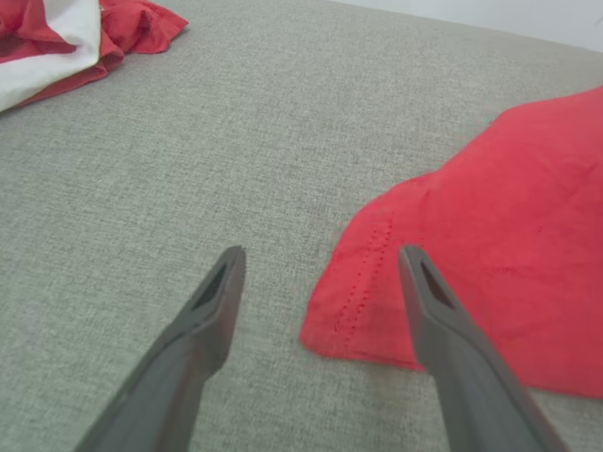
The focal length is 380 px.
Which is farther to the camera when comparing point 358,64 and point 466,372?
point 358,64

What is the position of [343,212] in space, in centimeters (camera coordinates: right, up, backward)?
(1.9, 0.6, -16.5)

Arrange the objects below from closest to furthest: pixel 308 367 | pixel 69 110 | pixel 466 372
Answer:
pixel 466 372
pixel 308 367
pixel 69 110

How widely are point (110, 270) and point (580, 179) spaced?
0.648 ft

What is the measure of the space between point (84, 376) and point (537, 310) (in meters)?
0.161

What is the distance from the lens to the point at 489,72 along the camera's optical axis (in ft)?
0.839

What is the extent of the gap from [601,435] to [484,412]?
92mm

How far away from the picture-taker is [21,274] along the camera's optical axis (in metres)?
0.146

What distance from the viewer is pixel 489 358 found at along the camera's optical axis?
0.069 metres

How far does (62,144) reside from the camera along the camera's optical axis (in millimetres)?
190

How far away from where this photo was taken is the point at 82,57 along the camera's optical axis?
0.710 ft

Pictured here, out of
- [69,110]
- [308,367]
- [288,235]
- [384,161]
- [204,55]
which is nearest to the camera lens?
[308,367]

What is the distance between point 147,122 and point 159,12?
11.0 cm

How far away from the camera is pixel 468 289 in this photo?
137 millimetres

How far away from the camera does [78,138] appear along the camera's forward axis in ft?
0.632

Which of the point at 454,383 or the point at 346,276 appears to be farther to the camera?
the point at 346,276

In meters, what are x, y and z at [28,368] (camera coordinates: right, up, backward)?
(-0.092, -0.048, -0.125)

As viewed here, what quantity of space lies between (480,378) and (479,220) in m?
0.098

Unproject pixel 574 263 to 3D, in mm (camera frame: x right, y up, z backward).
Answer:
(108, -14, -142)

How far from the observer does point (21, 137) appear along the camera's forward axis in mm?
194

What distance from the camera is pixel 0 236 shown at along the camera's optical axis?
15.6 centimetres

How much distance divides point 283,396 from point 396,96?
0.592 ft

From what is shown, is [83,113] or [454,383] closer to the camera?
[454,383]
